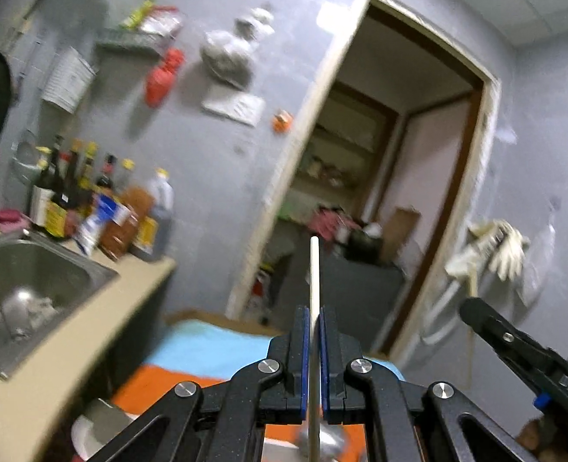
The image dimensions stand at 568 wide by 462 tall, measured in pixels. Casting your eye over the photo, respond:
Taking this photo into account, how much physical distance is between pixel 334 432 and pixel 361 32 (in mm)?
2093

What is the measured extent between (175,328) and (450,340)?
1003 mm

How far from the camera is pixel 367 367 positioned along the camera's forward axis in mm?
74

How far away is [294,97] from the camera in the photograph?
2.486 feet

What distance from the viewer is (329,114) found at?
2.075 meters

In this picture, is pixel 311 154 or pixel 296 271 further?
pixel 311 154

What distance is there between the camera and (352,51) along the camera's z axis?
1727 mm

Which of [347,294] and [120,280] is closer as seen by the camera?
[120,280]

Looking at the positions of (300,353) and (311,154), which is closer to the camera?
(300,353)

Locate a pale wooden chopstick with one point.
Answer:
[314,274]

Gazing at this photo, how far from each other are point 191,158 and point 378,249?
110.5cm

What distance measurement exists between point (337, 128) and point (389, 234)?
3.532 feet

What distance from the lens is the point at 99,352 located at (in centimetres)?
30.1

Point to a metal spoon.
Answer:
(331, 437)

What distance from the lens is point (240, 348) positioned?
0.442m

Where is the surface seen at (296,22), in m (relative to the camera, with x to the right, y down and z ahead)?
(0.021, -0.710, 0.705)

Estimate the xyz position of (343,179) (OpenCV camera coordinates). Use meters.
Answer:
(0.486, -0.436, 2.158)

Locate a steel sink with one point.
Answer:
[27, 282]

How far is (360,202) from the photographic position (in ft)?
6.952

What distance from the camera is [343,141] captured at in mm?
2100
